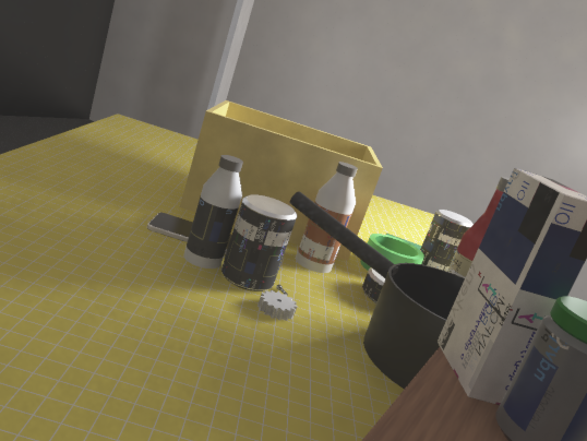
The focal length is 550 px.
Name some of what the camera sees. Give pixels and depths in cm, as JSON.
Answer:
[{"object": "gear", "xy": [277, 305], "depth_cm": 66.9}, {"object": "box", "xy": [517, 279], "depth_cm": 43.8}, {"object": "can", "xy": [258, 242], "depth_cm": 68.8}]

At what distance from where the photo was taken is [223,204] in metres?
0.704

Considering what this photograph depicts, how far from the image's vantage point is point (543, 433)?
399 millimetres

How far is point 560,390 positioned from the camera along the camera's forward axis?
390 millimetres

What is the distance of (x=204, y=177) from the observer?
90.2 centimetres

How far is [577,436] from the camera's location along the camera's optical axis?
395mm

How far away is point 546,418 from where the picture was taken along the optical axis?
39.7 cm

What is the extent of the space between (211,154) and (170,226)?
0.151 meters

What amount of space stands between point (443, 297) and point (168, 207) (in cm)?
45.4

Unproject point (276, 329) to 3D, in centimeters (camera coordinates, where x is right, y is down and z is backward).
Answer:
(-2.0, 12.6, -64.4)

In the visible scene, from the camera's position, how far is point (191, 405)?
475mm

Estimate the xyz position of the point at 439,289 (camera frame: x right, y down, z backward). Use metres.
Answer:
(0.194, 0.092, -0.739)

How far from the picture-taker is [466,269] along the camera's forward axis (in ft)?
2.463
